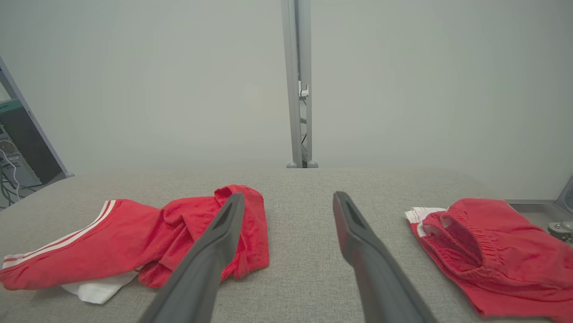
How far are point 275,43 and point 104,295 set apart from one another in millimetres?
676

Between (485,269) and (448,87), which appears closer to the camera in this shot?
(485,269)

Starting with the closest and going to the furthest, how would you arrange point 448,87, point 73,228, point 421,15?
1. point 73,228
2. point 421,15
3. point 448,87

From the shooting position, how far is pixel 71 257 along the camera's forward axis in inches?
9.77

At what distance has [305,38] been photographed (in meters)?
0.62

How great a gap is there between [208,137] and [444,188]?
2.341 ft

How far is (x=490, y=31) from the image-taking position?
1.809 feet

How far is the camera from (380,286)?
63mm

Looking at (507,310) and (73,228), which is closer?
(507,310)

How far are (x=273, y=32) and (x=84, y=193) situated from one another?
624mm

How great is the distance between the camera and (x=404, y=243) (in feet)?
0.96

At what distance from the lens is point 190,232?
23.9 centimetres

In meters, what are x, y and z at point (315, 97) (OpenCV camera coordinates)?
(0.093, -0.265, 0.702)

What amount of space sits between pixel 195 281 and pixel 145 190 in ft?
1.60

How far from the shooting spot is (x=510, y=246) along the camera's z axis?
8.58 inches

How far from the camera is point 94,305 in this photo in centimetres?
25.0

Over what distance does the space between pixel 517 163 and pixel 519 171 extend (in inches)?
1.34

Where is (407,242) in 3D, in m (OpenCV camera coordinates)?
(0.162, 0.083, 0.294)

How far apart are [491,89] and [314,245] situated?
0.74m

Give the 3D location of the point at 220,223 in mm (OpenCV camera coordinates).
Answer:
(-26, 17, 86)

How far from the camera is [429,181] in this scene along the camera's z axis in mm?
435

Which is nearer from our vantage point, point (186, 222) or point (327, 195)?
point (186, 222)

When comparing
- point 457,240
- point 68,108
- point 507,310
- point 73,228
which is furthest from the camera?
point 68,108
